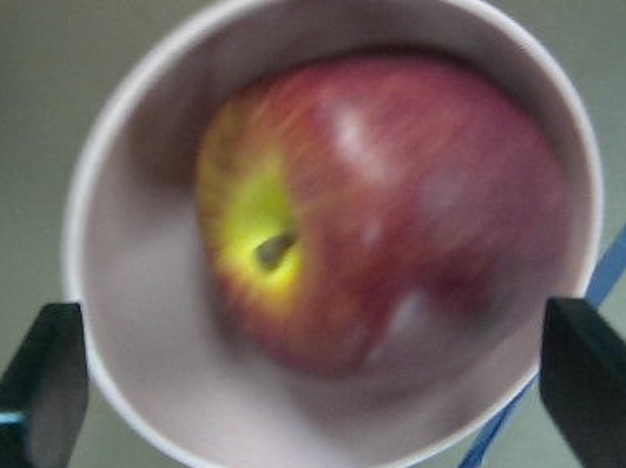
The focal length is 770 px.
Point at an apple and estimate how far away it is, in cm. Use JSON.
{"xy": [382, 202], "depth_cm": 15.3}
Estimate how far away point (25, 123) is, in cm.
20.4
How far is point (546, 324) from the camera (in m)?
0.143
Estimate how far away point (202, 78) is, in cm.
19.1
